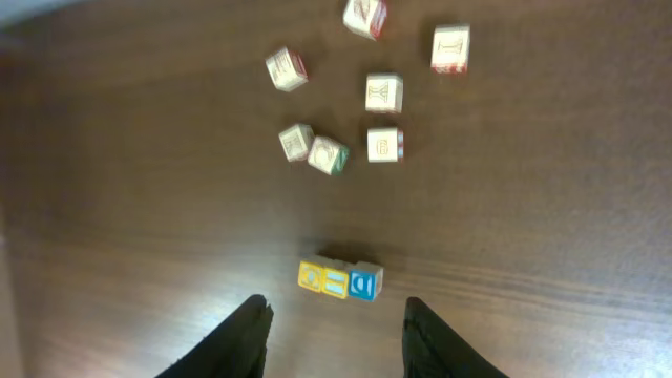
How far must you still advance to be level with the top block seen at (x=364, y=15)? about 301 millimeters
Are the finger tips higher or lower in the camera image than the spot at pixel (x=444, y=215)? lower
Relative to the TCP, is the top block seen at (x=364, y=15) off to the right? yes
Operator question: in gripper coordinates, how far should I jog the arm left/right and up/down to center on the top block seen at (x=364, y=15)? 29 millimeters right / 87 millimeters up
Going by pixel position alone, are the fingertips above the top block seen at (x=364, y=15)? no
